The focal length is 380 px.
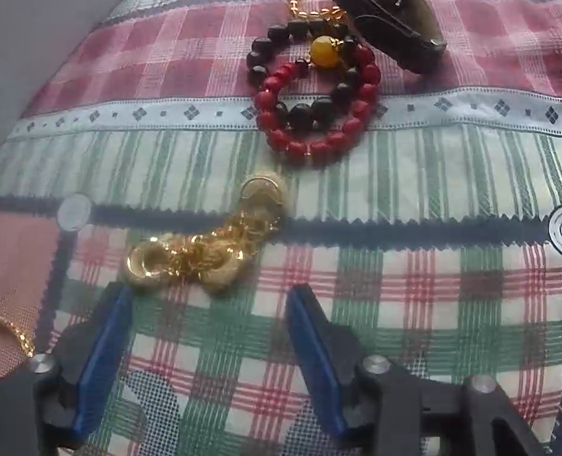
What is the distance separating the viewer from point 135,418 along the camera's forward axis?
0.142 meters

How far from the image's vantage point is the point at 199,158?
0.606 ft

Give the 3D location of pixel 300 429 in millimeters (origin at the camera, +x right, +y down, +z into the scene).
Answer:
(11, 77, 130)

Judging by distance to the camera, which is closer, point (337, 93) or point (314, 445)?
point (314, 445)

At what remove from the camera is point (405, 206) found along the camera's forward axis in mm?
155

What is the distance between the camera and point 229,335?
150 millimetres

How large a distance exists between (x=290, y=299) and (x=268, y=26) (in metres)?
0.176

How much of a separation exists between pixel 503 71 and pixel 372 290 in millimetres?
137

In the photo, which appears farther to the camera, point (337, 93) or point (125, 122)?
point (125, 122)

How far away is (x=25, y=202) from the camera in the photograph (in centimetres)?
19.6

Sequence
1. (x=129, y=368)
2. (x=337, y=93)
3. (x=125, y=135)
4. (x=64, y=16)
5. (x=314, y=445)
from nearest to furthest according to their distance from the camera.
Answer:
1. (x=314, y=445)
2. (x=129, y=368)
3. (x=337, y=93)
4. (x=125, y=135)
5. (x=64, y=16)

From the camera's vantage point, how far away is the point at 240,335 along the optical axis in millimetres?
149

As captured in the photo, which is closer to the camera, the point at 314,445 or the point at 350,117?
the point at 314,445

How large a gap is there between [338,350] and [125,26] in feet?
0.896

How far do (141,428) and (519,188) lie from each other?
19.3 cm

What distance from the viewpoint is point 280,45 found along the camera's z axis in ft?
0.662

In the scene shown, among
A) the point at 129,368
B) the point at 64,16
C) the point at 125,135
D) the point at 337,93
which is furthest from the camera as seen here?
the point at 64,16

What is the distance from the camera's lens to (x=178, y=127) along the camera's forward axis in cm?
19.4

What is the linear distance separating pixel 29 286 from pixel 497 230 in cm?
23.2

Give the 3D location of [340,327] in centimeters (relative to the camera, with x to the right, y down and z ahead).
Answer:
(1.6, 2.6, 9.9)

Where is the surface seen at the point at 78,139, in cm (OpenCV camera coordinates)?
(-12.3, -5.3, 20.3)

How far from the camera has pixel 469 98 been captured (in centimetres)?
16.4

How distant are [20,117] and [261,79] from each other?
195mm
